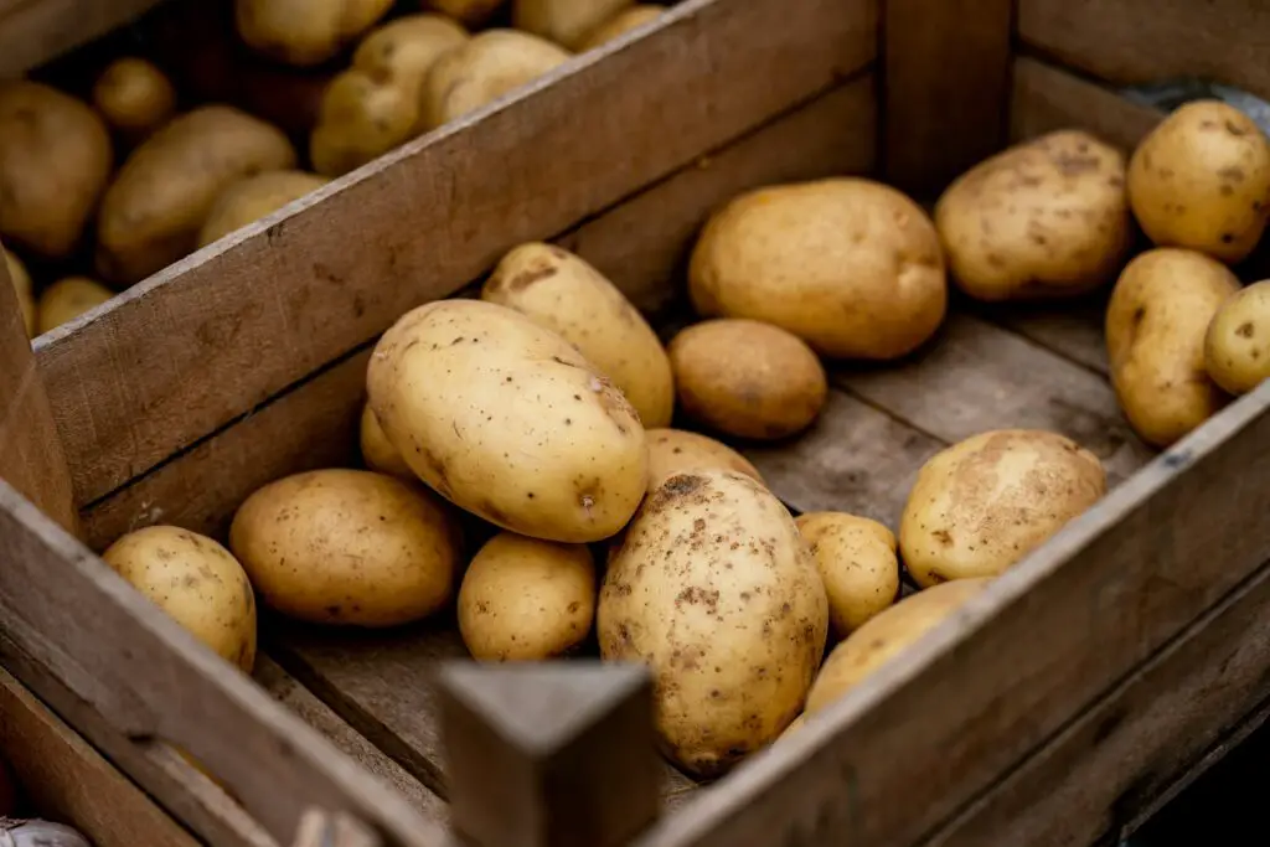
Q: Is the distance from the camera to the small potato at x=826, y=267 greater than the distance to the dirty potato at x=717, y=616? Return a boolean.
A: True
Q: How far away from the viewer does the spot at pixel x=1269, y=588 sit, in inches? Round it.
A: Maybe 35 in.
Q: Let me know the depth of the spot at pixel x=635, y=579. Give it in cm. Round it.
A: It's 89 cm away.
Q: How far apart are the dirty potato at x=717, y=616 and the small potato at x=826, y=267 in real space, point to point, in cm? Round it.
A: The distance is about 22 cm.
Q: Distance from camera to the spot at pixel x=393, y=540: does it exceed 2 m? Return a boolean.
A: False
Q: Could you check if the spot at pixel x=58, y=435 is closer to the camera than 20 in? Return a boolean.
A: False
